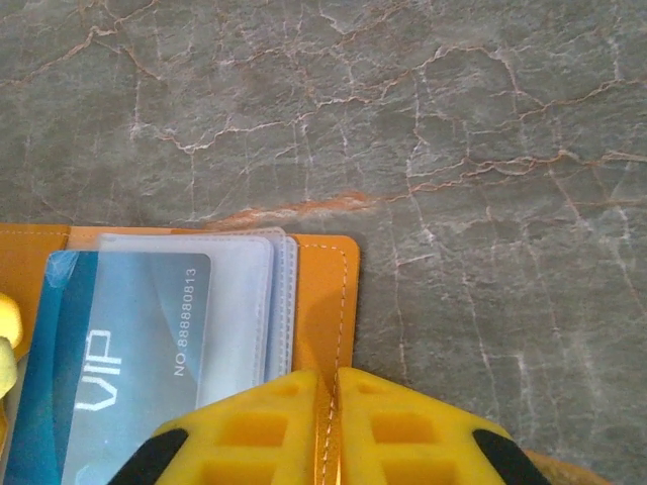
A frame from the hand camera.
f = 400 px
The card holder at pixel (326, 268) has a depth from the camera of 10.2 cm.
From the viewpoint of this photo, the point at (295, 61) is 12.5 cm away.
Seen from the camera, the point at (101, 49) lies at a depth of 15.2 cm.
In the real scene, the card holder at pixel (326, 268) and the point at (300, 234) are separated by 1.3 cm, point to point.
